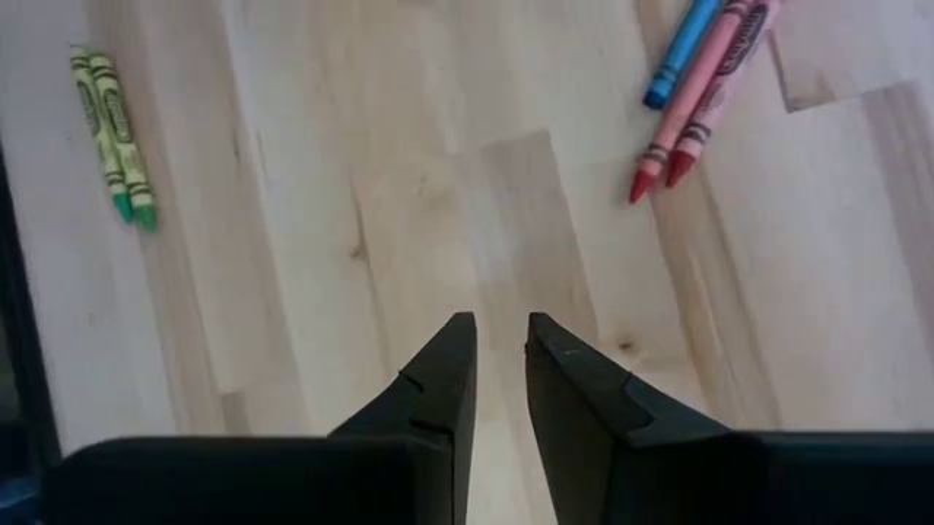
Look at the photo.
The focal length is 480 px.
Operator: Reading this image like a line of English text, which would you reach first, the olive-yellow crayon at (102, 66) or the red crayon at (761, 21)?
1. the red crayon
2. the olive-yellow crayon
Robot: 2
Operator: Sliding the blue crayon at (669, 75) straight sideways out of the frame, which way is the longer trip, right or left?
1. right
2. left
Robot: 2
Operator: Starting above the red crayon at (761, 21), does the gripper need to move left in the image to reach the olive-yellow crayon at (102, 66)?
1. no
2. yes
Robot: 2
